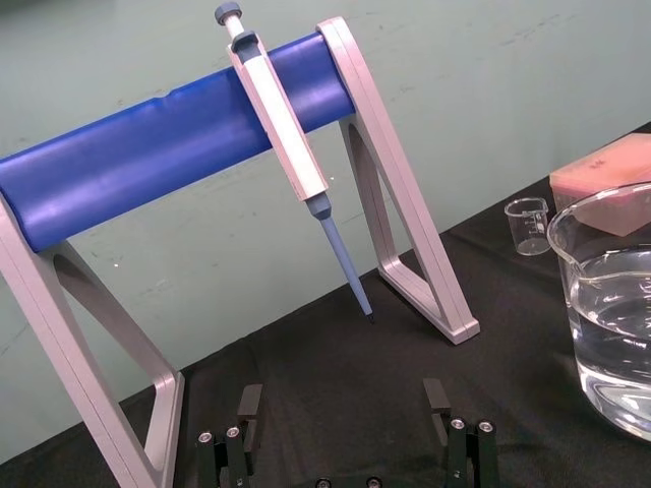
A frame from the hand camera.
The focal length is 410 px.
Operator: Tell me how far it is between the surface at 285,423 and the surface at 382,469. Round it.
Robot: approx 9 cm
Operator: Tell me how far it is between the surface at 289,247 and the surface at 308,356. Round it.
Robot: approx 39 cm
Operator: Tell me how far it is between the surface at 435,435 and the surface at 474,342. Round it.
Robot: approx 18 cm
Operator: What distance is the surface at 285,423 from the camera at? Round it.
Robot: Maybe 32 cm.
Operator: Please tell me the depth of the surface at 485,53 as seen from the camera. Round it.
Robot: It's roughly 76 cm from the lens.
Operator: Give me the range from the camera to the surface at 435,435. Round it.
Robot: 16 cm from the camera.
